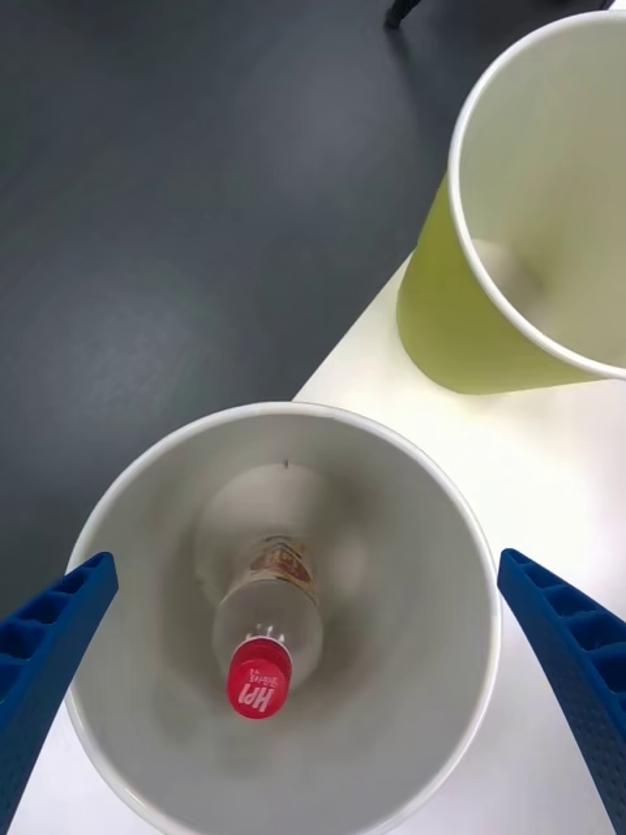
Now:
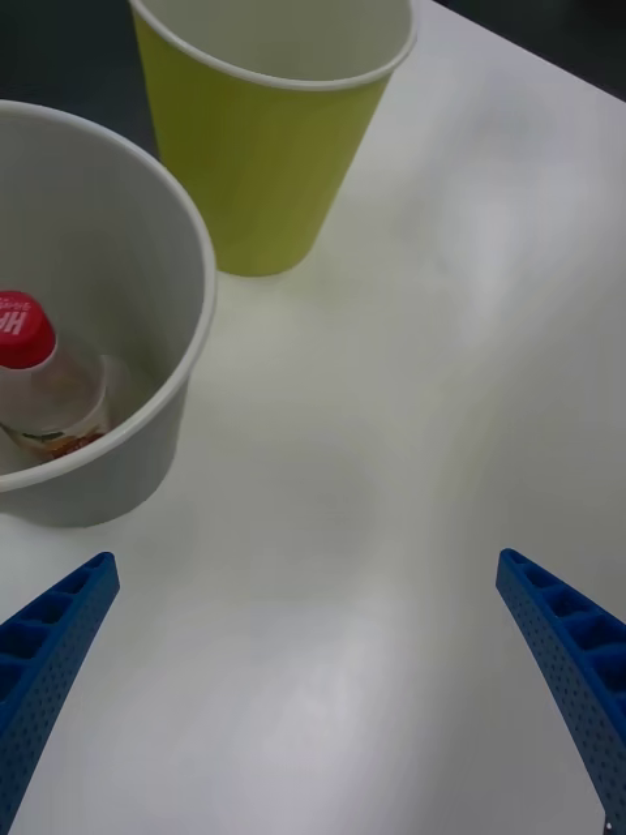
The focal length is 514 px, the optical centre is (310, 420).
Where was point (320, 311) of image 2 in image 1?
[528, 444]
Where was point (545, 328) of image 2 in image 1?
out of view
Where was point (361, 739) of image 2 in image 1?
out of view
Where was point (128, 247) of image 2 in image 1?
[386, 481]
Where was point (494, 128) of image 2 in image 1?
out of view
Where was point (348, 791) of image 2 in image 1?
out of view
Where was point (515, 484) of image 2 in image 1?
out of view
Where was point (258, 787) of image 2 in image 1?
out of view
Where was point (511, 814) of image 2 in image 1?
out of view
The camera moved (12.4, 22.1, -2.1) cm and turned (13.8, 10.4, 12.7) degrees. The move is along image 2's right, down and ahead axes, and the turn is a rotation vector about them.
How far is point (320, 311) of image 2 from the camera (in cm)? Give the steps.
Same point in image 1: (528, 444)
Lens distortion: small
Without the rotation = (528, 444) rotated by (-13.8, -10.4, -12.7) degrees = (443, 528)
Disparity in y = 528 − 311 = 217 px
Pixels from centre = 528 − 420 = 108 px
Depth = (focal length × move down − pixels from centre × move ahead) ÷ disparity = (514 × 22.1 − 108 × (-2.1)) ÷ 217 = (11359.4 − (-226.8)) ÷ 217 = 11586.2 ÷ 217 = 53.4 cm
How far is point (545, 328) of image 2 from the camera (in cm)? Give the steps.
Same point in image 1: out of view, so can't triangulate
Estimated depth ≈ 59.3 cm
